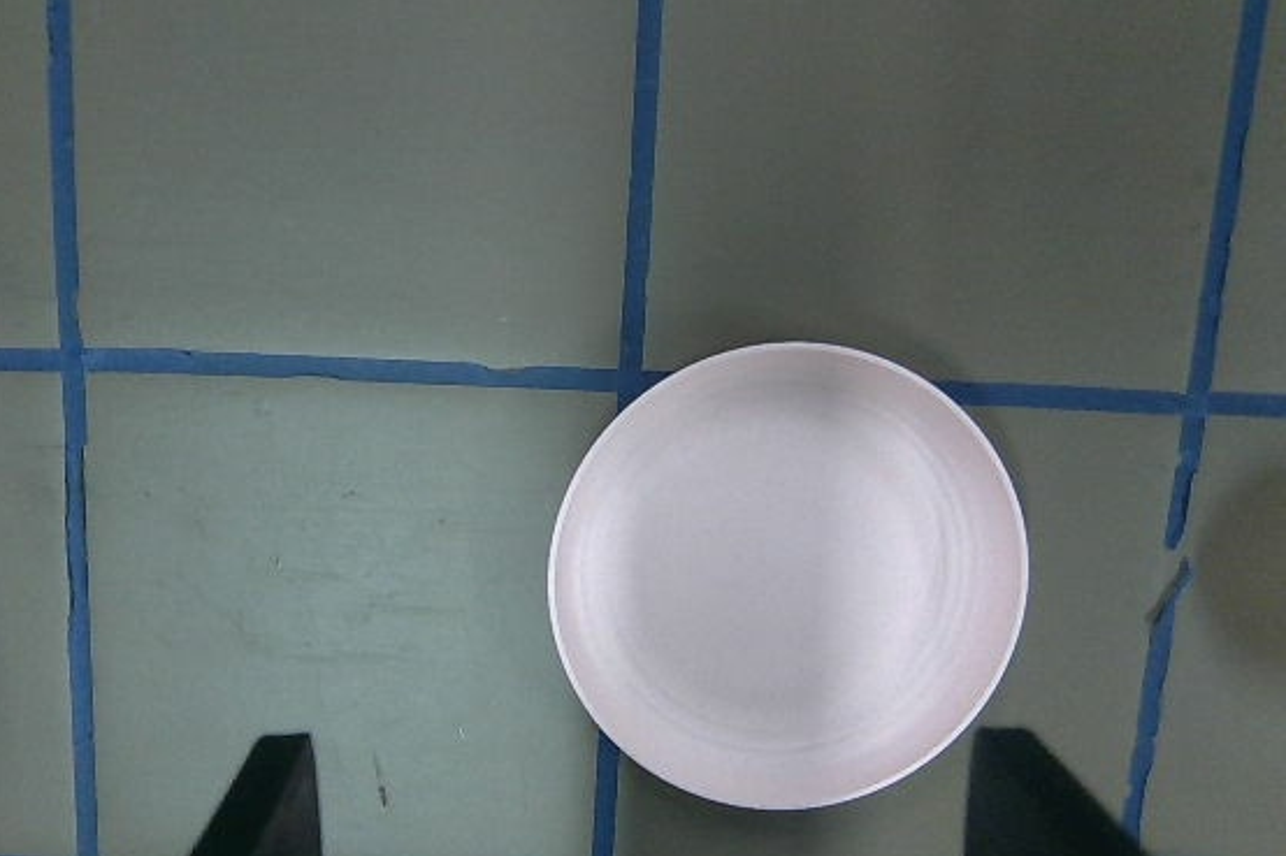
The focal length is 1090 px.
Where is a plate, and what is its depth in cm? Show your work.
Location: (790, 576)
Opposite edges: (548, 576), (1027, 576)
Apparent span = 1027 - 548 = 479 px
Real span ≈ 19.7 cm
Depth = focal length × real span / apparent span = 1090 × 19.7 / 479 = 44.8 cm
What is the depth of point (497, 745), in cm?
49.0
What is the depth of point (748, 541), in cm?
46.8
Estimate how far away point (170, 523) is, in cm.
47.4
